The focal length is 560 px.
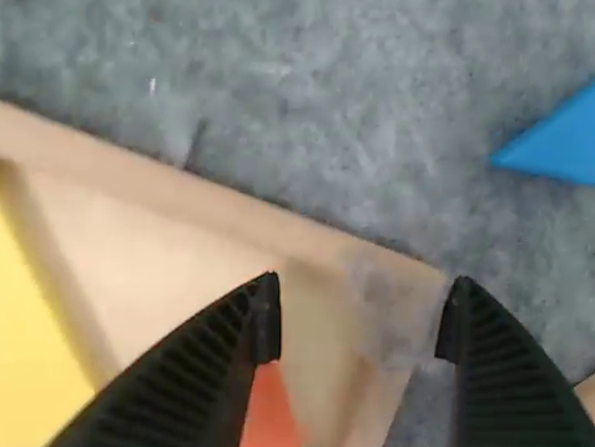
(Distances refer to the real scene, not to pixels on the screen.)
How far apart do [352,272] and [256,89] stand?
2.13 inches

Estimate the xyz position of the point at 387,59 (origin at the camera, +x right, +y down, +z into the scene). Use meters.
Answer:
(0.024, -0.043, 0.148)

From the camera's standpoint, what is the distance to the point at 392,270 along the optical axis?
150 mm

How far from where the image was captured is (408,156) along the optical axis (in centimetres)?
15.3

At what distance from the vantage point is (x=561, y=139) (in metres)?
0.149

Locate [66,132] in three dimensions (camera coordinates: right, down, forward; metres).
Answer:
(-0.053, -0.021, 0.130)

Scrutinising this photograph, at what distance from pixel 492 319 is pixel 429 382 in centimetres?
5.7

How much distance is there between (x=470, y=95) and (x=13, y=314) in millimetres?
128

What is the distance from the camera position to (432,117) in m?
0.152

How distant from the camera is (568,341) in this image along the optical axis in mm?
171

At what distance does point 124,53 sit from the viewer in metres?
0.142

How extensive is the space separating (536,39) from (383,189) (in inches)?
2.34

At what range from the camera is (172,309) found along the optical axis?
0.145m

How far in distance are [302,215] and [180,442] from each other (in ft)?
0.244

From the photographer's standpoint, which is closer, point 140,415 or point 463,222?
point 140,415

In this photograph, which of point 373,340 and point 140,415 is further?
point 373,340

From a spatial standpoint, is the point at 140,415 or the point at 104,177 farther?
the point at 104,177

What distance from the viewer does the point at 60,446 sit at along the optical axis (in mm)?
82

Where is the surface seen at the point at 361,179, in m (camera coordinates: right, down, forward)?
(0.017, -0.012, 0.152)

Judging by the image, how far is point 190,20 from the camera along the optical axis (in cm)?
14.3

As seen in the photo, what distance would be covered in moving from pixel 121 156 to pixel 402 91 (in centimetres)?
7.4
